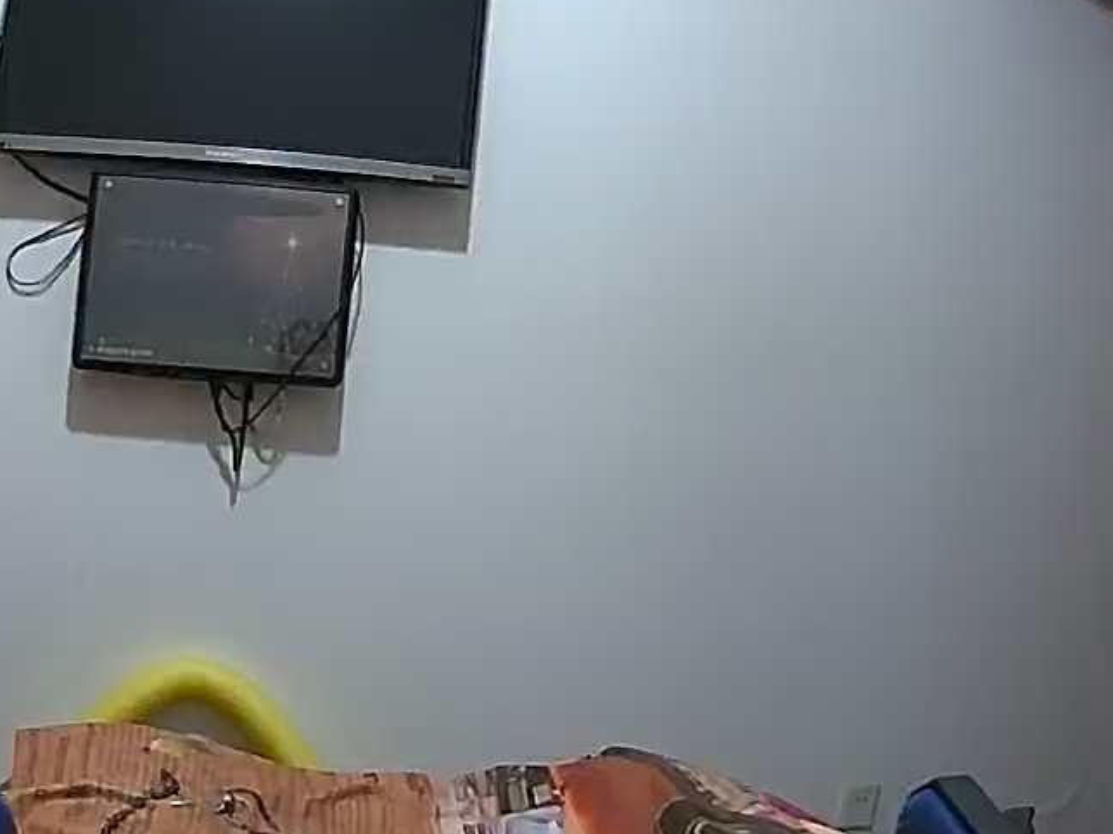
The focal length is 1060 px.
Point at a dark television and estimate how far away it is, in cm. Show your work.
Position in the image: (199, 273)
Endpoints: (81, 266), (352, 290)
Apparent span = sqrt((352 - 81)^2 + (290 - 266)^2) = 272 px
True span ≈ 39.9 cm
Depth = focal length * true span / apparent span = 1060 * 39.9 / 272 = 155.5 cm
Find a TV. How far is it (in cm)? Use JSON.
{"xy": [171, 23], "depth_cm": 143.6}
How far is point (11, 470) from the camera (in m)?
1.52
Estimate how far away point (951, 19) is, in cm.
177.1
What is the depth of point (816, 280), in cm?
175.6
